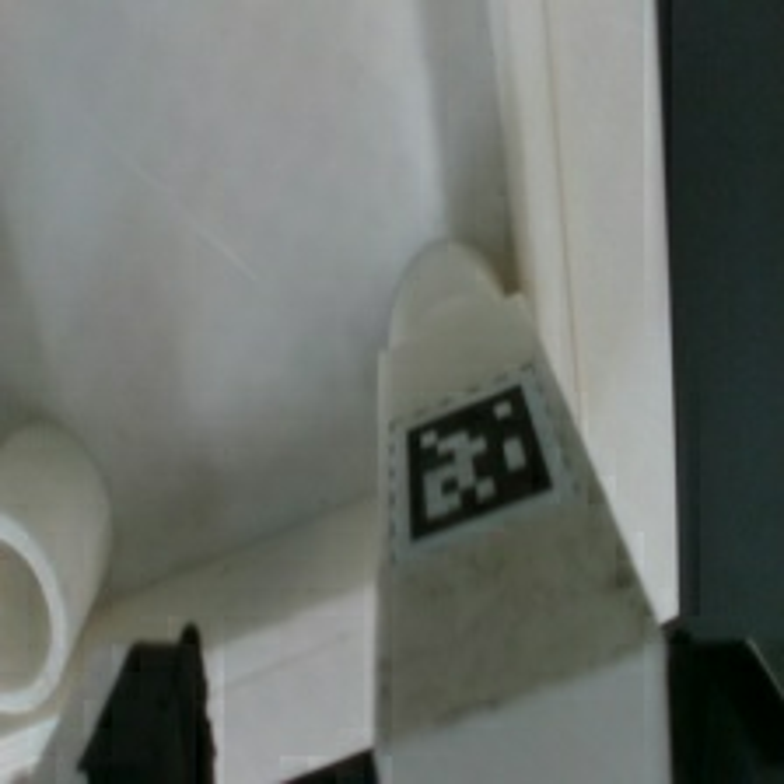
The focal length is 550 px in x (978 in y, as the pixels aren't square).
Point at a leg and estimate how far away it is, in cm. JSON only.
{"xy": [474, 491], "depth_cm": 8.3}
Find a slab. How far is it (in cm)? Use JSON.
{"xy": [211, 246], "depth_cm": 14.2}
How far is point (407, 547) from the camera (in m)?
0.080
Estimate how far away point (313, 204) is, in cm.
14.0
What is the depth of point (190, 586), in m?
0.155
